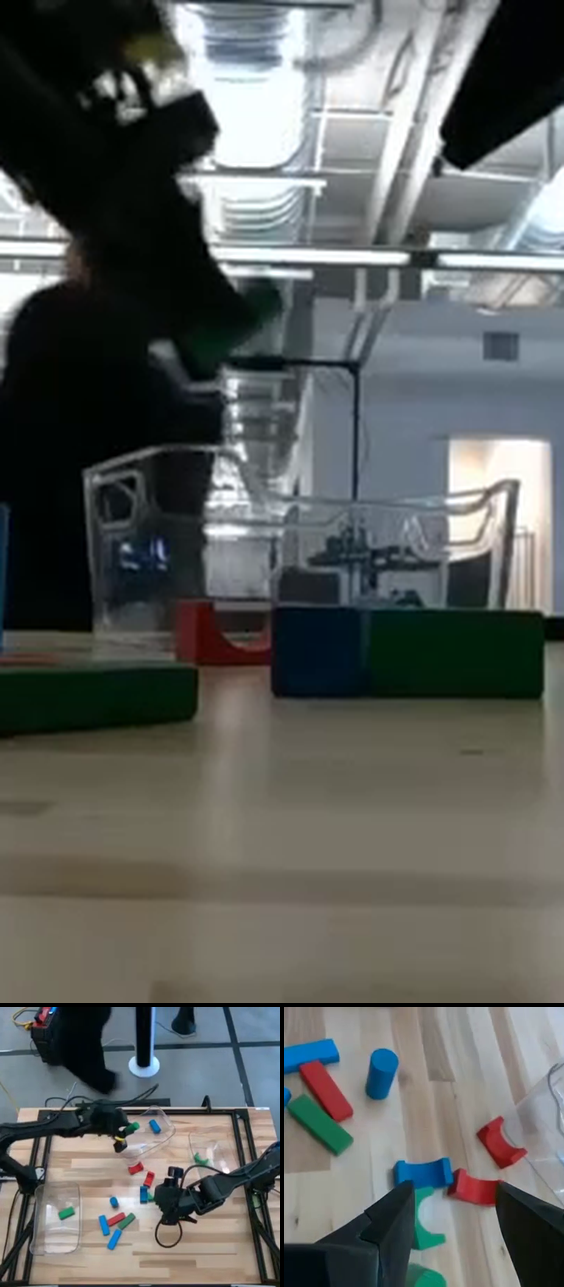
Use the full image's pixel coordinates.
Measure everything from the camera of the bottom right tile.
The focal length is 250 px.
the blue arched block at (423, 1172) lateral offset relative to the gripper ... 25 millimeters left.
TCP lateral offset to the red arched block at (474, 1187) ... 36 millimeters right.
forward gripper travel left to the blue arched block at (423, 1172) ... 168 millimeters.
